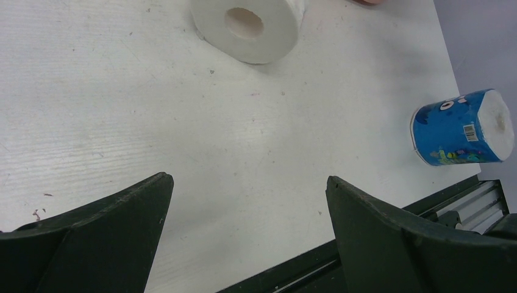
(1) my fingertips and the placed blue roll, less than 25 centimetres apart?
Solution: no
